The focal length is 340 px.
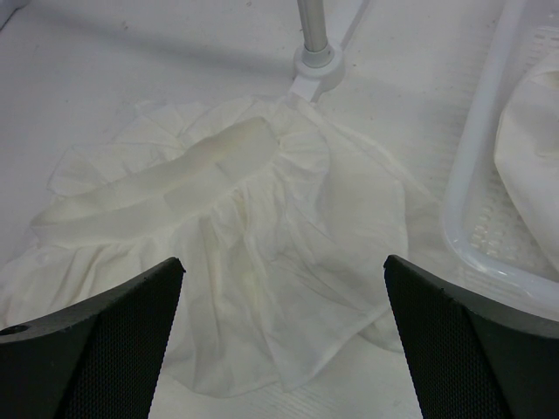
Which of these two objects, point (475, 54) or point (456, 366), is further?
point (475, 54)

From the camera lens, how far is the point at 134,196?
0.322m

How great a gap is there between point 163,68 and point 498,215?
43.0 cm

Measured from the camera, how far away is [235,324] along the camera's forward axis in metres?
0.331

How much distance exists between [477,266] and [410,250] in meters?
0.109

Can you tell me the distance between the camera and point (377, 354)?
12.22 inches

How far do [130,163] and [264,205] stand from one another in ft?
0.555

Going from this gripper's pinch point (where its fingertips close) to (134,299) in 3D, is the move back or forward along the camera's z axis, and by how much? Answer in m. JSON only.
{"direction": "back", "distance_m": 0.047}

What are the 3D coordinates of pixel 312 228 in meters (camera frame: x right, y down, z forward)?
(0.019, 0.010, 0.260)

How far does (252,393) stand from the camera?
12.54 inches

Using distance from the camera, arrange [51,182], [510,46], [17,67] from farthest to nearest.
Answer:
[17,67] → [51,182] → [510,46]

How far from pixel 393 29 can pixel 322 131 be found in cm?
15.8

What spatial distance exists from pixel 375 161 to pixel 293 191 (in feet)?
0.412

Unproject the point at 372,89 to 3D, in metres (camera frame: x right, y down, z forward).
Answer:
(0.097, -0.142, 0.388)

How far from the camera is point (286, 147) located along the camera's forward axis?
310 mm

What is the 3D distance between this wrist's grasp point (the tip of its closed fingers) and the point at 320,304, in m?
0.143

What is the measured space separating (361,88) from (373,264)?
0.219 metres

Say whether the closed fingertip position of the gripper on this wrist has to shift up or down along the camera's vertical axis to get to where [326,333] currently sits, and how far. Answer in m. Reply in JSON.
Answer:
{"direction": "down", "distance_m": 0.079}

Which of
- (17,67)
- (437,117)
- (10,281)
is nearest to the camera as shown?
(10,281)

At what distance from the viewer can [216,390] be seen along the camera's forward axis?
0.323 meters

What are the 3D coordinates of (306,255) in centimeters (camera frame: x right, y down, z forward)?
(1.5, 3.1, 26.3)

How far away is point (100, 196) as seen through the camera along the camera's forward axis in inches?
12.83

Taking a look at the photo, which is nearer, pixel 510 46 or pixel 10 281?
pixel 510 46

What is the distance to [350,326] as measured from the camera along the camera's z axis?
0.283 metres

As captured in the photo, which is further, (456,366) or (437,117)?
(437,117)

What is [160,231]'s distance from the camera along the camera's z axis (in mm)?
316

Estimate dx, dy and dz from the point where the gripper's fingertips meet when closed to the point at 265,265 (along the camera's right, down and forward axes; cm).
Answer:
(-1.5, 2.3, 12.8)
